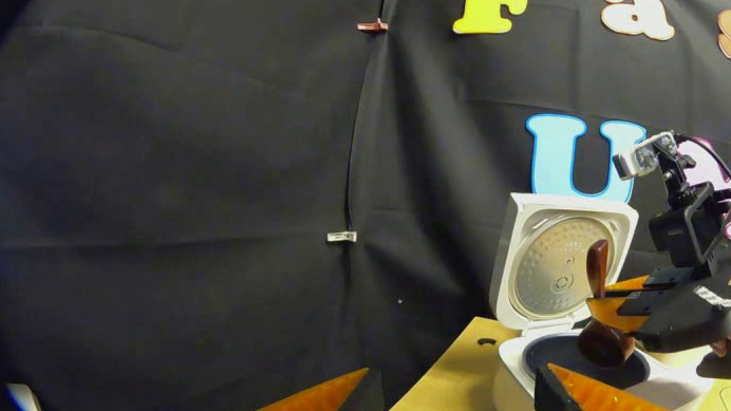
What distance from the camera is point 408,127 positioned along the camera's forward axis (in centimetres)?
97.8

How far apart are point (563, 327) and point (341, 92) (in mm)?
868

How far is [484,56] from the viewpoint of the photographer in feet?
2.868

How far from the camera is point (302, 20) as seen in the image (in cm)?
76.5

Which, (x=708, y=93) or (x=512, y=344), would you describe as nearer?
(x=512, y=344)

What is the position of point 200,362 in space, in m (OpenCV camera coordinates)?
(-0.385, 0.366, 0.602)

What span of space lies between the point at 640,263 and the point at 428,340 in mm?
701

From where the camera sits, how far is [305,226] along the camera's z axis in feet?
2.883

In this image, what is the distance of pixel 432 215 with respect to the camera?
3.132 feet

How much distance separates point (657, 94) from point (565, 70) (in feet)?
0.920

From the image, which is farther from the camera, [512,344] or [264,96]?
[264,96]

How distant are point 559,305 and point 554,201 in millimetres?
215

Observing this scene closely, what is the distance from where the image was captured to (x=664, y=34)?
573 mm

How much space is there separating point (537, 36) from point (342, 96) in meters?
0.611

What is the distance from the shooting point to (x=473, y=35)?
0.888 metres

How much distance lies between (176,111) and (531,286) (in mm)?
711

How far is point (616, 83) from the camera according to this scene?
2.246 ft

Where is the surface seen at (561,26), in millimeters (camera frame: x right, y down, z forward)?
(536, -626, 754)

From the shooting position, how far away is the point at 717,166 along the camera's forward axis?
52.0cm

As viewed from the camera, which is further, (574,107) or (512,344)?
(574,107)

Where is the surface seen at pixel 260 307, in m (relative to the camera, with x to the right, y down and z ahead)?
(-0.265, 0.269, 0.758)
